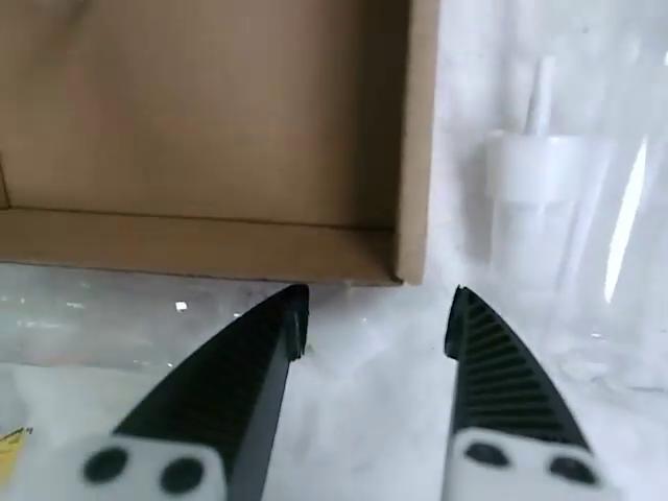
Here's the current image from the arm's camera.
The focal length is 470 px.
Q1. How far is the point at x=401, y=373 to the cardboard box @ x=209, y=244?
a) 4 centimeters b) 17 centimeters c) 8 centimeters
A1. c

Q2. Which one is closer to the lens, the point at x=87, y=404 or the cardboard box @ x=209, y=244, in this image?
a) the point at x=87, y=404 b) the cardboard box @ x=209, y=244
A2. b

Q3. Roughly how far is the point at x=128, y=136 from the point at x=36, y=102 in the actual scene?
a) 4 centimeters b) 2 centimeters
A3. a

Q4. Would you say the point at x=36, y=102 lies more than 40 centimeters from where the camera is?
a) Yes b) No
A4. b

Q5. What's the depth of the point at x=128, y=136 in this frame?
a) 10 centimeters b) 18 centimeters
A5. b

Q6. How much distance separates the camera from the point at x=646, y=280?
a) 80 centimeters b) 46 centimeters c) 15 centimeters d) 26 centimeters
A6. c

